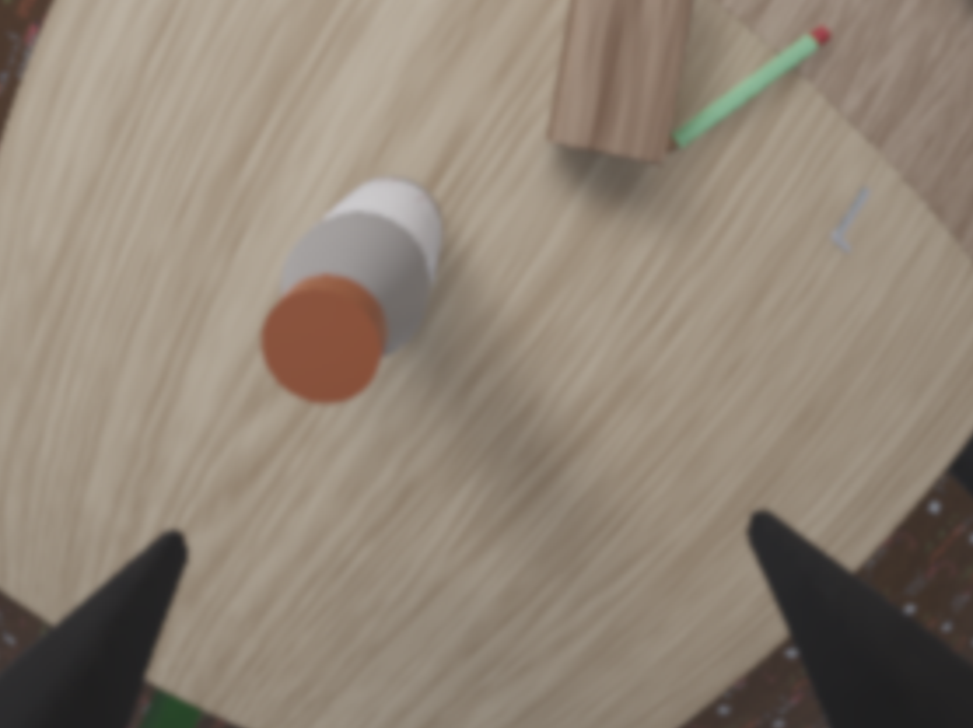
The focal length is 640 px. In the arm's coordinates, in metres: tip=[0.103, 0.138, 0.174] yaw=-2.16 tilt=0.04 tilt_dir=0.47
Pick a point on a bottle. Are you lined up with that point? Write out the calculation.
Bottle: pixel (334, 313)
Spot straight below the gripper: (473, 226)
Gap right in the picture ≈ -0.032 m
Gap up in the picture ≈ 0.010 m (measured in the arm's xy plane; from this camera angle, the point appears below the landing spot)
Picture right, in the arm's axes = (cos(yaw), sin(yaw)) = (cos(-2.16), sin(-2.16)) = (-0.556, -0.831)
Picture up, in the arm's axes = (-sin(yaw), cos(yaw)) = (0.831, -0.556)
Move = gap right * picture right + gap up * picture up = -0.032 * (-0.556, -0.831) + 0.010 * (0.831, -0.556) = (0.026, 0.021) m
New position = tip + move = (0.103, 0.138) + (0.026, 0.021) = (0.129, 0.159) m
Length of the move = sqrt(0.026^2 + 0.021^2) = 0.033 m
Lined up (within 0.02 m)? 0.033 >= 0.02, so no
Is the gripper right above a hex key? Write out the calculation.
Hex key: pixel (848, 218)
Spot straight below the gripper: (473, 226)
Gap right in the picture ≈ 0.185 m
Gap up in the picture ≈ 0.006 m
Picture right, in the arm's axes = (cos(yaw), sin(yaw)) = (cos(-2.16), sin(-2.16)) = (-0.556, -0.831)
Picture up, in the arm's axes = (-sin(yaw), cos(yaw)) = (0.831, -0.556)
Move = gap right * picture right + gap up * picture up = 0.185 * (-0.556, -0.831) + 0.006 * (0.831, -0.556) = (-0.098, -0.157) m
New position = tip + move = (0.103, 0.138) + (-0.098, -0.157) = (0.005, -0.019) m
Length of the move = sqrt((-0.098)^2 + (-0.157)^2) = 0.185 m
Lined up (within 0.02 m)? 0.185 >= 0.02, so no
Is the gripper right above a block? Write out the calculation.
Block: pixel (624, 43)
Spot straight below the gripper: (473, 226)
Gap right in the picture ≈ 0.060 m
Gap up in the picture ≈ 0.078 m
Picture right, in the arm's axes = (cos(yaw), sin(yaw)) = (cos(-2.16), sin(-2.16)) = (-0.556, -0.831)
Picture up, in the arm's axes = (-sin(yaw), cos(yaw)) = (0.831, -0.556)
Move = gap right * picture right + gap up * picture up = 0.060 * (-0.556, -0.831) + 0.078 * (0.831, -0.556) = (0.031, -0.093) m
New position = tip + move = (0.103, 0.138) + (0.031, -0.093) = (0.134, 0.045) m
Length of the move = sqrt(0.031^2 + (-0.093)^2) = 0.098 m
Lined up (within 0.02 m)? 0.098 >= 0.02, so no
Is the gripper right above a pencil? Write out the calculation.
Pencil: pixel (747, 89)
Spot straight below the gripper: (473, 226)
Gap right in the picture ≈ 0.122 m
Gap up in the picture ≈ 0.064 m
Picture right, in the arm's axes = (cos(yaw), sin(yaw)) = (cos(-2.16), sin(-2.16)) = (-0.556, -0.831)
Picture up, in the arm's axes = (-sin(yaw), cos(yaw)) = (0.831, -0.556)
Move = gap right * picture right + gap up * picture up = 0.122 * (-0.556, -0.831) + 0.064 * (0.831, -0.556) = (-0.015, -0.137) m
New position = tip + move = (0.103, 0.138) + (-0.015, -0.137) = (0.088, 0.001) m
Length of the move = sqrt((-0.015)^2 + (-0.137)^2) = 0.138 m
Lined up (within 0.02 m)? 0.138 >= 0.02, so no
